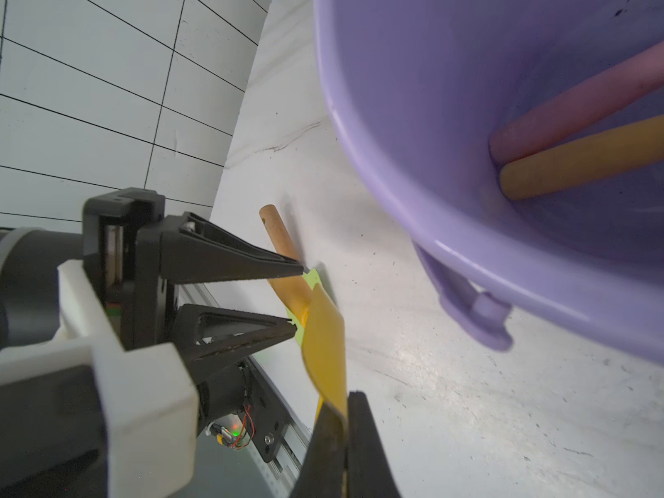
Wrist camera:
point-to-point distance the pink-handled trowel at (x=604, y=86)–the lilac bucket at (x=389, y=151) (cm):
15.2
the spot at (x=464, y=434) camera distance (cm):
21.3
the spot at (x=600, y=427) camera distance (cm):
16.2
lens-to-lilac bucket at (x=389, y=151) distance (cm):
7.6
range the brown handle at (x=276, y=233) to the orange handle at (x=626, y=142) (cm):
30.5
